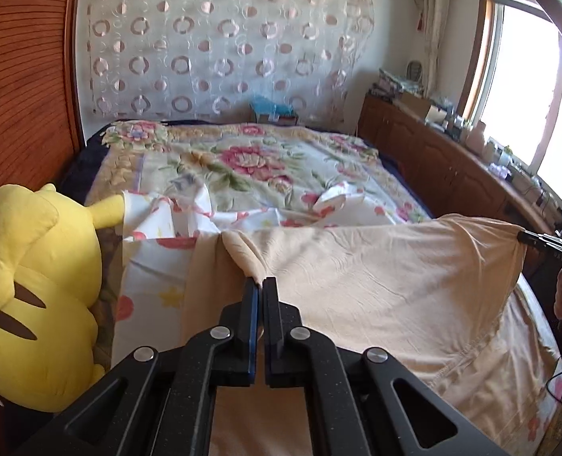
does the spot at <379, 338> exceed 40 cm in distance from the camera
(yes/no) No.
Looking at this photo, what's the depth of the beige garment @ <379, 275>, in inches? Approx. 10.1 in.
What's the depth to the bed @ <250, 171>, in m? Approx. 0.862 m.
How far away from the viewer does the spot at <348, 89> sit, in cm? Approx. 180.7 cm.
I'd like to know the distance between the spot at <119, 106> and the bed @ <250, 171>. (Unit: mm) Approx. 1381 mm.
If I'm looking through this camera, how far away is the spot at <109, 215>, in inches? Approx. 15.3 in.
